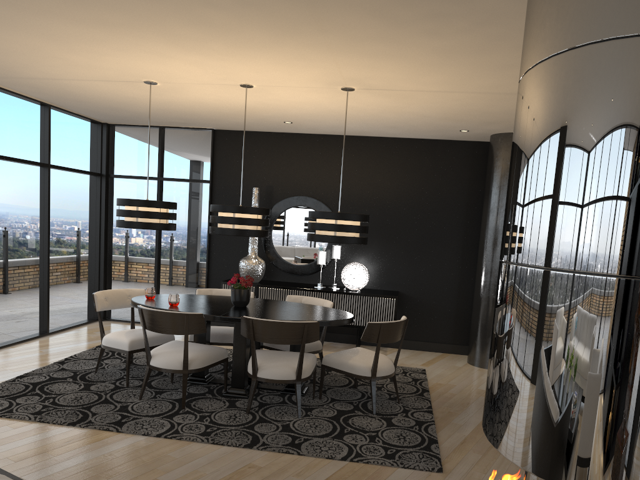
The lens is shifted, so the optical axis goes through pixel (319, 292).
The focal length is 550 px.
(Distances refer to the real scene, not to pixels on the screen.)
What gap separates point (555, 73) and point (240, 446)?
3.07 m

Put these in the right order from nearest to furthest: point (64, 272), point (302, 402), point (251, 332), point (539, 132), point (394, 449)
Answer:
1. point (539, 132)
2. point (394, 449)
3. point (251, 332)
4. point (302, 402)
5. point (64, 272)

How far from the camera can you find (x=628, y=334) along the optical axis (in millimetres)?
1423

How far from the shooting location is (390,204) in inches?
282

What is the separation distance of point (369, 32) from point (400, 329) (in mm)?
2369

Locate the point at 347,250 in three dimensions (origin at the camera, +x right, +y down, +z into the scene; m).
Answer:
(0.37, -0.56, 7.31)

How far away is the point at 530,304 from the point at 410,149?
578 centimetres

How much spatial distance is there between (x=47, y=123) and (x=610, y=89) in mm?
6510

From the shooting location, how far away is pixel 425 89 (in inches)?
180

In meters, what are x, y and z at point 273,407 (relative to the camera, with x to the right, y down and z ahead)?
(-0.39, 0.96, 4.64)

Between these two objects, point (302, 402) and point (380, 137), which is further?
point (380, 137)

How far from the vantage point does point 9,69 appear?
4858 millimetres

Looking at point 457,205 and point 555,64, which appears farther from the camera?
point 457,205

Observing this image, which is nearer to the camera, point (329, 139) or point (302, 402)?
point (302, 402)

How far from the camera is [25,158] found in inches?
242

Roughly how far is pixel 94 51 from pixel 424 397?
13.2 feet

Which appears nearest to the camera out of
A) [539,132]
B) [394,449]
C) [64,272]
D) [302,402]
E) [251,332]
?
[539,132]

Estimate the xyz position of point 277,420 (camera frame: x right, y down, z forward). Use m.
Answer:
(-0.34, 1.01, 4.34)

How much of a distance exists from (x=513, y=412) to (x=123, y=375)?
4.37 m

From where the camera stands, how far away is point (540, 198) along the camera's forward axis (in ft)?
5.18

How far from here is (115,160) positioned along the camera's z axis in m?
7.63

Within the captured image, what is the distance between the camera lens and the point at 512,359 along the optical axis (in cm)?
168

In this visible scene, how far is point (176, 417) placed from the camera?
14.0 ft
